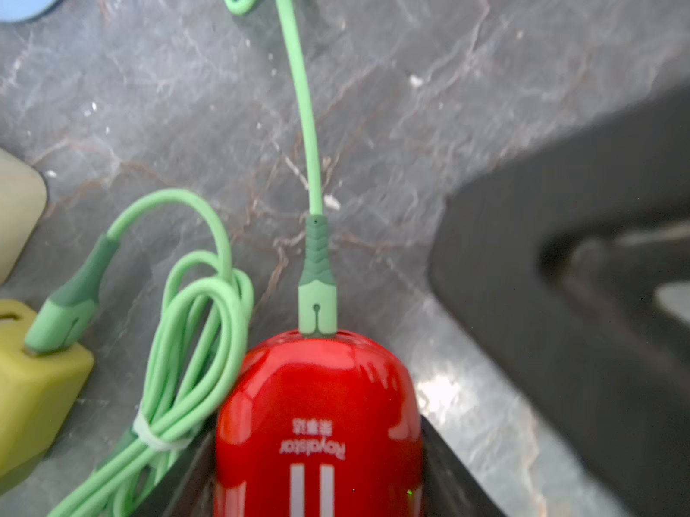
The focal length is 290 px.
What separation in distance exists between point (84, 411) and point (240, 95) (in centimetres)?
12.0

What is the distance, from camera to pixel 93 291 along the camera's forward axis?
0.084 m

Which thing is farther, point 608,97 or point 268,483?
point 608,97

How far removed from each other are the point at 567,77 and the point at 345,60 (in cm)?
7.5

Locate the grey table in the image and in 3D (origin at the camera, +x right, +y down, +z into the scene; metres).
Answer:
[512,89], at (0.056, -0.054, 0.105)

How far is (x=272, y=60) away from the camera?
0.332 ft

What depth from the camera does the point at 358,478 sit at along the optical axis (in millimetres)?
64

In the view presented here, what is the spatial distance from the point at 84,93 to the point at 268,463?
13.2 cm

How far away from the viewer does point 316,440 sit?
0.064 m

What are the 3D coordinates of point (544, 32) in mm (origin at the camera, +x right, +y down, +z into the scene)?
(67, -72, 106)

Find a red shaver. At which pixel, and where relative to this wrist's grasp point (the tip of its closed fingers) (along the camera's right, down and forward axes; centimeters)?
(318, 403), offset (0.3, -2.0, -2.8)

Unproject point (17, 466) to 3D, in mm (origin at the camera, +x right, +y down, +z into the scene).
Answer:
(-103, 61, 80)

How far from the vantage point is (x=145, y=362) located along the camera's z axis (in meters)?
0.096

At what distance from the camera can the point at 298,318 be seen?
0.099 metres

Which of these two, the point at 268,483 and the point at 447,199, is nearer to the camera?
the point at 268,483

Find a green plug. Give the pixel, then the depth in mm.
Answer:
(318, 296), 79 mm

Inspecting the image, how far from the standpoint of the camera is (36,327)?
7.6 cm

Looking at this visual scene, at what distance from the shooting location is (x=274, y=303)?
9.9 centimetres

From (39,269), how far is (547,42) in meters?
0.194
